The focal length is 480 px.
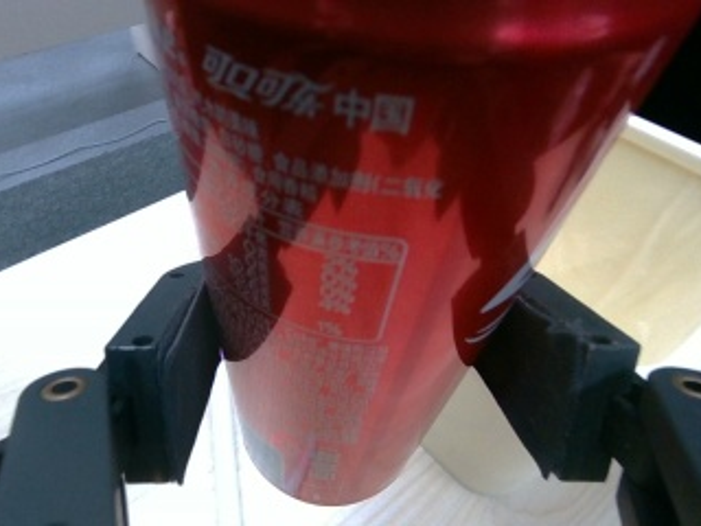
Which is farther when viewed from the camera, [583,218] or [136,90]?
[136,90]

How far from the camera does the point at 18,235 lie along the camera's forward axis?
118.7cm

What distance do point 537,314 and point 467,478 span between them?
0.694 ft

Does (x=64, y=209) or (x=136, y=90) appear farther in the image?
(x=136, y=90)

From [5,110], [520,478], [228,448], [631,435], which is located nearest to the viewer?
[631,435]

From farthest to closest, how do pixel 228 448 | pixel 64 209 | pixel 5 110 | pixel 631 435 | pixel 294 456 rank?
1. pixel 5 110
2. pixel 64 209
3. pixel 228 448
4. pixel 294 456
5. pixel 631 435

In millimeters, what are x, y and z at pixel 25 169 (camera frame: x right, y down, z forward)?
(-986, -283, 1356)

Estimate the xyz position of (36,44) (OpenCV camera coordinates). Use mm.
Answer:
(-850, -591, 1210)

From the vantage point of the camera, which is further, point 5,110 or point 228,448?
point 5,110

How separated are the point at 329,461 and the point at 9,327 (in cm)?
31.2

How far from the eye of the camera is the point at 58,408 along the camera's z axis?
0.186 ft

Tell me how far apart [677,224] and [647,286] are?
4.0 cm

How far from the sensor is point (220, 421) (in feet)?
0.91

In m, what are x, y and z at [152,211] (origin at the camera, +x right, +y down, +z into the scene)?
(-0.168, -0.044, 0.390)

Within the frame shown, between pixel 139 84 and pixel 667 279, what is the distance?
1869 mm

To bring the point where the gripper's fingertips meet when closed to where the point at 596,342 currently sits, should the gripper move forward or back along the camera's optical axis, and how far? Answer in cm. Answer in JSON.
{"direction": "back", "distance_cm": 4.1}

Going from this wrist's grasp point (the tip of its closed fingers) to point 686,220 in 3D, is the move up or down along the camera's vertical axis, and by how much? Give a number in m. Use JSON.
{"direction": "up", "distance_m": 0.029}

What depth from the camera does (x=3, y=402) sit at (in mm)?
270

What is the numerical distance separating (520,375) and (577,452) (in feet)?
0.05

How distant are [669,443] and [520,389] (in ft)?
0.09

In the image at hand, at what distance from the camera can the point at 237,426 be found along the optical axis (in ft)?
0.91

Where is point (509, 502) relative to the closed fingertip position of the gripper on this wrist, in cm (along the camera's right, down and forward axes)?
(8.6, 12.3, 15.2)

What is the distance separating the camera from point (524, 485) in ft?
0.83

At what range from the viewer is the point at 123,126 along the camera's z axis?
154.3cm

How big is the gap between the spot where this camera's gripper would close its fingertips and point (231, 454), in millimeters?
194

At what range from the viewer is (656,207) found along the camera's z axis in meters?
0.27

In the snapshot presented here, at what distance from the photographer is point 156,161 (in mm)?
1439
